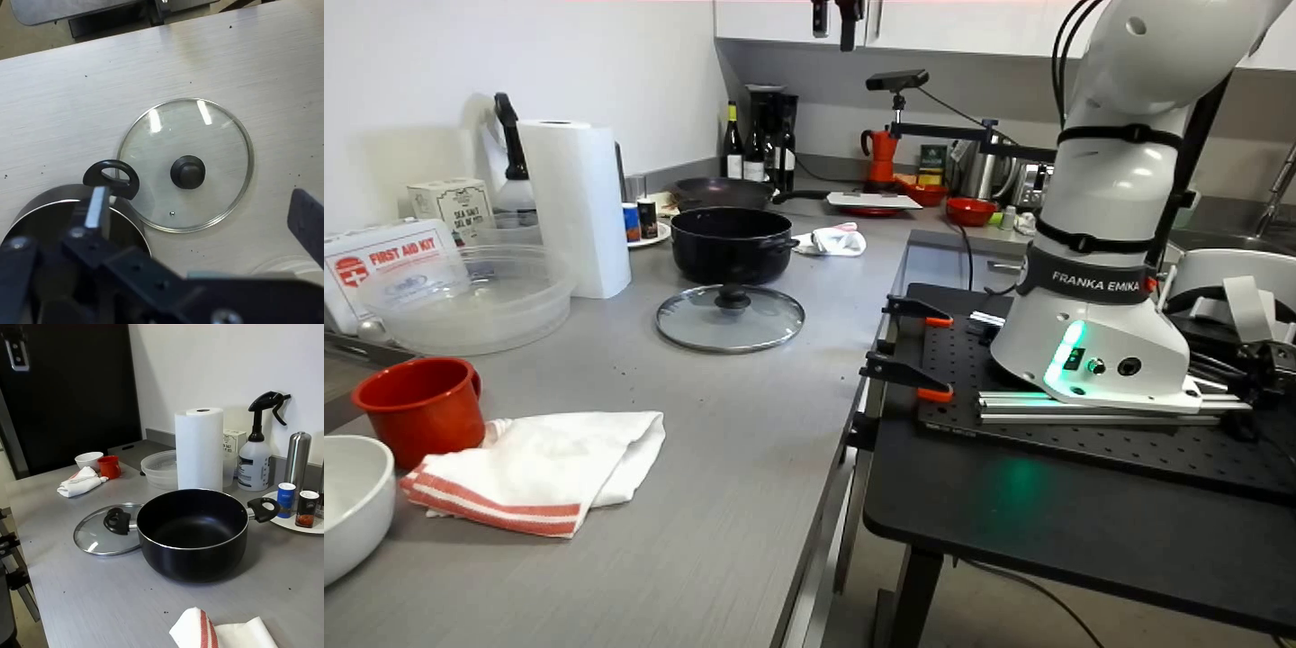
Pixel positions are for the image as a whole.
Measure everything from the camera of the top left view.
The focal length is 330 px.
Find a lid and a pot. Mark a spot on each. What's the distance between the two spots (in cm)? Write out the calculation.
Lid: at (179, 139), depth ≈ 58.3 cm
Pot: at (45, 197), depth ≈ 54.1 cm
Difference across the image ≈ 24.5 cm
Depth difference = 58.3 − 54.1 = 4.2 cm
Distance = √(difference across the image² + depth difference²) = √(24.5² + 4.2²) = 24.9 cm
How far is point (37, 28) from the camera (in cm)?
130.8
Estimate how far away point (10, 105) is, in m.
0.553
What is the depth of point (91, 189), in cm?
52.9
